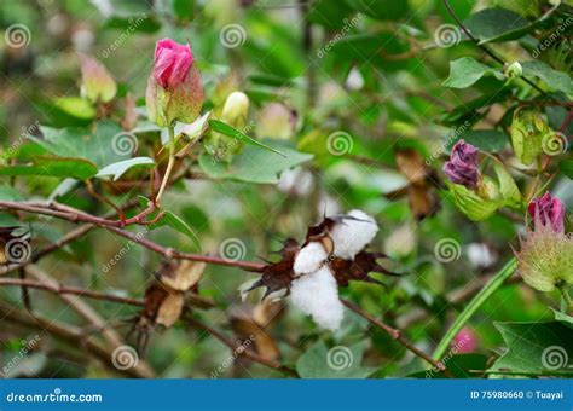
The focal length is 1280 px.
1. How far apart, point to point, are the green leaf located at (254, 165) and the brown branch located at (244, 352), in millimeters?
154 mm
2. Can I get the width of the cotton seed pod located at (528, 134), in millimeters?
22 mm
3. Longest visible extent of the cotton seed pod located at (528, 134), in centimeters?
3 cm
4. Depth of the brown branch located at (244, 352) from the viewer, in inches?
37 in
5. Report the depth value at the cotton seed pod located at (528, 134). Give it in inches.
31 in
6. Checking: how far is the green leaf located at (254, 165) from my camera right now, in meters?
0.88 m
